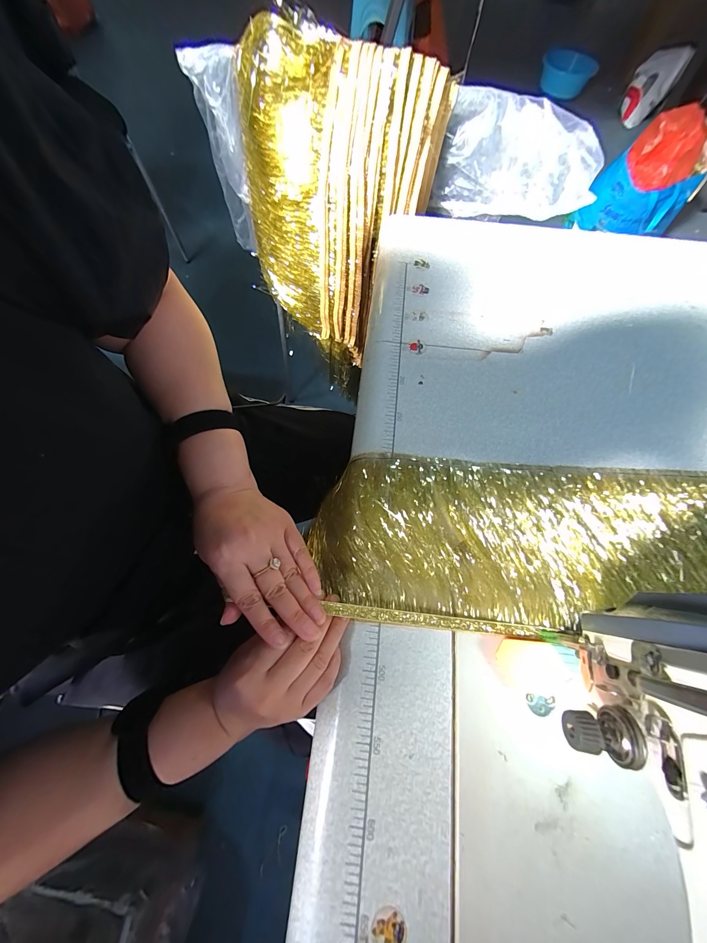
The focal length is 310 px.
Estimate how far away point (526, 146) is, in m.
0.409
